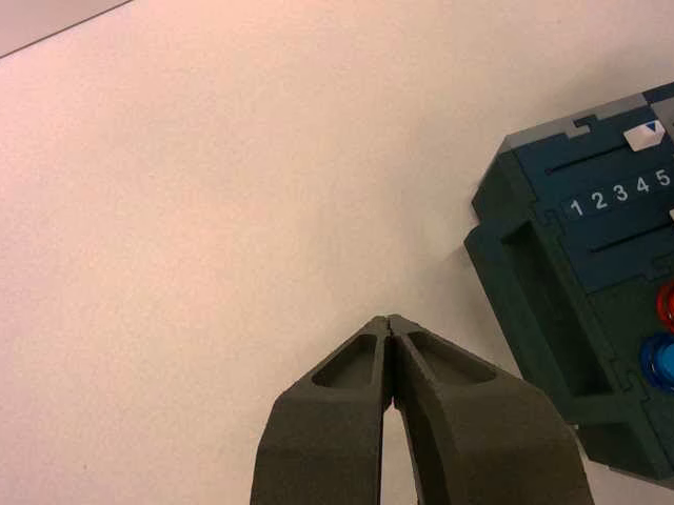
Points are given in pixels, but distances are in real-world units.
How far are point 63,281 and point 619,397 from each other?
38.6cm

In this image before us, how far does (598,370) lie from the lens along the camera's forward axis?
0.783 ft

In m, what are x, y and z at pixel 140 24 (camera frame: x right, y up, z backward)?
(-0.182, 0.212, -0.429)

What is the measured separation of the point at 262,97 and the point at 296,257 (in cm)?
14.9

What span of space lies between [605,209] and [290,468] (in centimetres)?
26.7

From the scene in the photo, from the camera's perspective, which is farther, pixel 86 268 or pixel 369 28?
pixel 369 28

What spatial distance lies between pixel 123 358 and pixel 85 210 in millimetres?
126

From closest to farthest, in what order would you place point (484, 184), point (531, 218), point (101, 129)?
point (531, 218) → point (484, 184) → point (101, 129)

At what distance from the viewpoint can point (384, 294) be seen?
0.34 m

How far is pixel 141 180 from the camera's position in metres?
0.38

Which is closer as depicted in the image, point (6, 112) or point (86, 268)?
point (86, 268)

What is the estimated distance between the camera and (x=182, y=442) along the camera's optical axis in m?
0.32

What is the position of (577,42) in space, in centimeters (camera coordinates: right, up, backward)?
(21.7, 18.9, -39.7)

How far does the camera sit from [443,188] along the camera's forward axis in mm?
363

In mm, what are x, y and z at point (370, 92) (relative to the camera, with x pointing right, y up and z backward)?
(29, 139, -394)

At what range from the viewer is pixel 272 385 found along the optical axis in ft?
1.07

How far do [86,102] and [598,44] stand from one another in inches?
17.99

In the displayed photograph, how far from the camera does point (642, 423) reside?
8.93 inches

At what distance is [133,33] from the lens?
1.401 ft

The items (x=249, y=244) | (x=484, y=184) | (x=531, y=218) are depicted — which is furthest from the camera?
(x=249, y=244)

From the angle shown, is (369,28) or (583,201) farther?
(369,28)

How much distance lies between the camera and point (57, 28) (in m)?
0.43

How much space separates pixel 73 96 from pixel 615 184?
0.44 m
